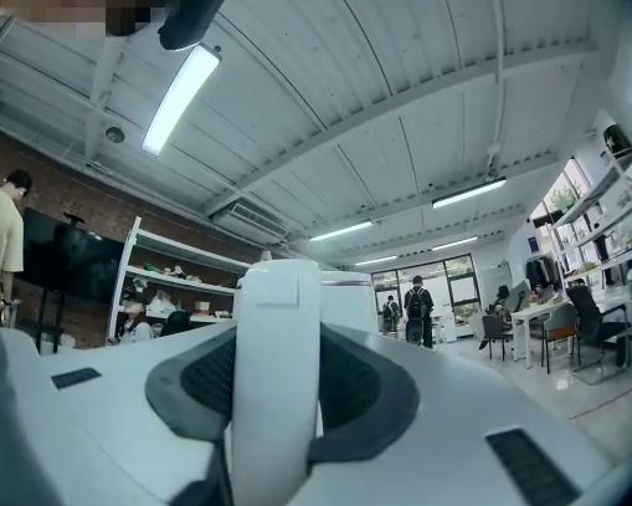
Which one is closer to the lens, the point at [261, 161] or the point at [428, 336], in this image?
Answer:
point at [261, 161]
Give me the range from the camera to the point at [222, 238]. (in meters)
Answer:
3.19
Please compute the straight-line distance between the point at [409, 192] and the point at [267, 198]. (in meters)
Answer:
2.35
How far away does the point at [409, 192] sit from the point where this was shot in meters?
Answer:
2.88
The point at [215, 60] and the point at [364, 234]: which is further from the camera?
Answer:
point at [364, 234]
Tell me if the point at [267, 198] is beyond 1 metre from the camera. (yes/no)
Answer:
Yes.
what's the real distance the point at [261, 161] to the point at [215, 60]
(in meters)
Answer:
1.42
